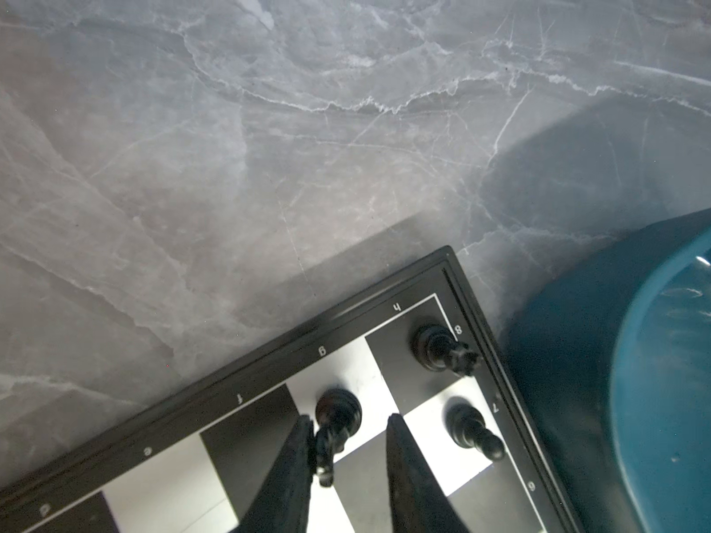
i need the depth for the blue tray at column 696, row 415
A: 7 inches B: 4 inches C: 10 inches D: 3 inches

A

How far does the board at column 156, row 484 lie from the point of view of this shot?
A: 4 inches B: 10 inches C: 7 inches D: 3 inches

A

From where this photo was taken, how far away is the surface at column 604, row 452?
A: 4 inches B: 8 inches C: 2 inches D: 1 inch

A

Find out if the surface at column 121, row 23 is farther than 10 inches from the camera
A: No B: Yes

A

Distance between the blue tray at column 696, row 415 and the board at column 156, row 484 please
A: 21 inches B: 83 inches C: 42 inches D: 11 inches

D

Depth reading at the surface at column 427, row 407?
A: 3 inches B: 5 inches

B

